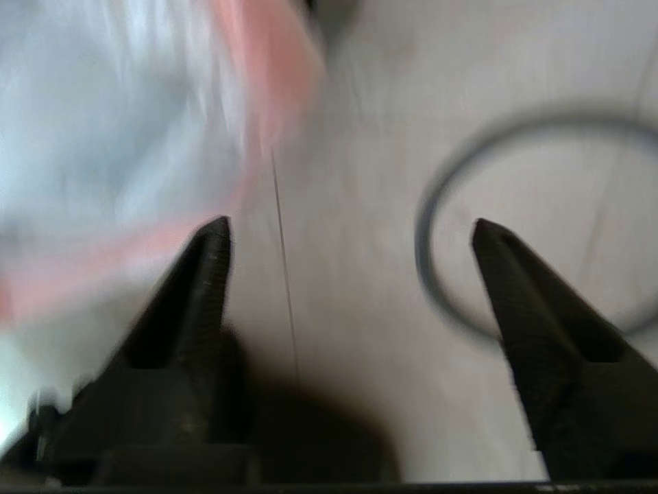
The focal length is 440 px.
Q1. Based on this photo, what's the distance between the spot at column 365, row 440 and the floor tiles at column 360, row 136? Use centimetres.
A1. 42.4

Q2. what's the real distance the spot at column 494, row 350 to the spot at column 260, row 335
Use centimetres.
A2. 27.6

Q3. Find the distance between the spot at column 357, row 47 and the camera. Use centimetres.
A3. 33.3

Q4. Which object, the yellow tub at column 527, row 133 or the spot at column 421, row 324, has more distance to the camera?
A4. not in the image

